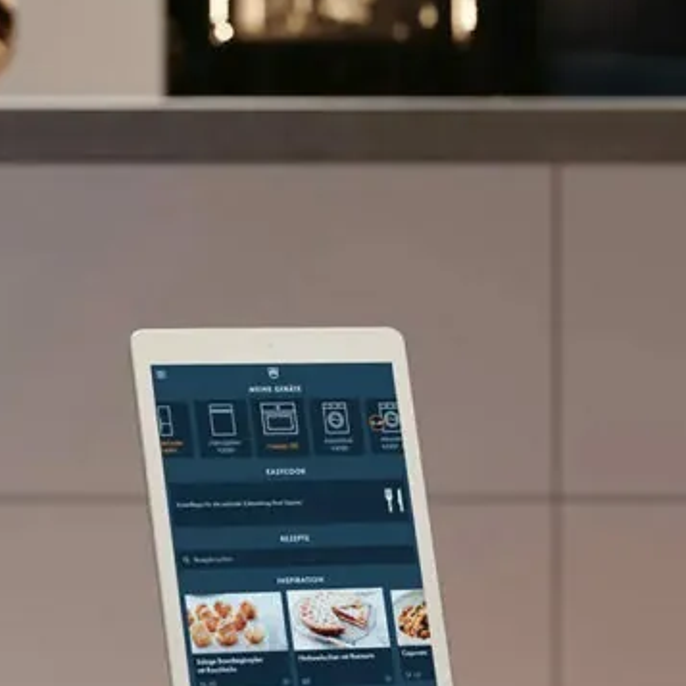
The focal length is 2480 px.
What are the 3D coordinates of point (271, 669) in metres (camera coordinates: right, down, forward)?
(-0.04, 0.17, 1.31)

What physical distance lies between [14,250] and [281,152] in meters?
0.36

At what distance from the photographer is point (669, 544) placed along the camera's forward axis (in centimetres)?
313

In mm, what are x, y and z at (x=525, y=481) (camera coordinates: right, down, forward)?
(230, 174, 3112)

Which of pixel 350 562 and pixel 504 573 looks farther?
pixel 504 573

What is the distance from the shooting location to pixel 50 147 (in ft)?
10.1

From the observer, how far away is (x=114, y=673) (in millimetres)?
3109

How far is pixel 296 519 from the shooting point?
4.41ft

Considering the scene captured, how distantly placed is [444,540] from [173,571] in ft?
5.90

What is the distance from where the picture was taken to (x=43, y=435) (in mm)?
3109

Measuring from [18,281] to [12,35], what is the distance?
41 cm

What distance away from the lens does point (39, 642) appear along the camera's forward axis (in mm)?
3119

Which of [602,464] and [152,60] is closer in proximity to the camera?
[602,464]

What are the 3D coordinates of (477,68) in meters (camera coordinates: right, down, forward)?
(0.28, -0.56, 5.11)

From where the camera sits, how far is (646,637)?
3.13 metres

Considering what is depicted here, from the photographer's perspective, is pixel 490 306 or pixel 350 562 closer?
pixel 350 562

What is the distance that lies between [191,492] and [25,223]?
1.79 metres

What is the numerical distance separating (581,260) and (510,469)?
28 cm

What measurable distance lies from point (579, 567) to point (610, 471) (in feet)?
0.42

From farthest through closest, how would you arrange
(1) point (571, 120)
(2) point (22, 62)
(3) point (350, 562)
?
1. (2) point (22, 62)
2. (1) point (571, 120)
3. (3) point (350, 562)

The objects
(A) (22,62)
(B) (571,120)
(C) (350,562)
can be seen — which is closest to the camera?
(C) (350,562)

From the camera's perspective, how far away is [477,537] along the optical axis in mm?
3112

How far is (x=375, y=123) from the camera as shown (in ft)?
10.0
